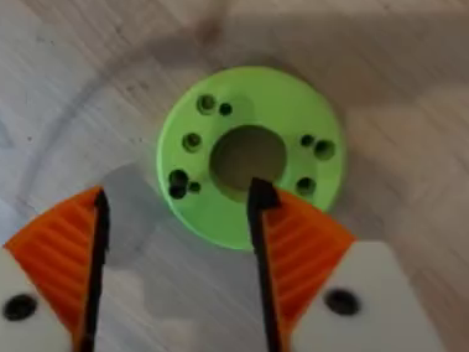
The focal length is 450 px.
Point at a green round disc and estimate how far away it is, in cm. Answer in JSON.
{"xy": [250, 110], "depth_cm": 20.7}
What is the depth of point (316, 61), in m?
0.217
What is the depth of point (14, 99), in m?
0.237
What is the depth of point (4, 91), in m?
0.236
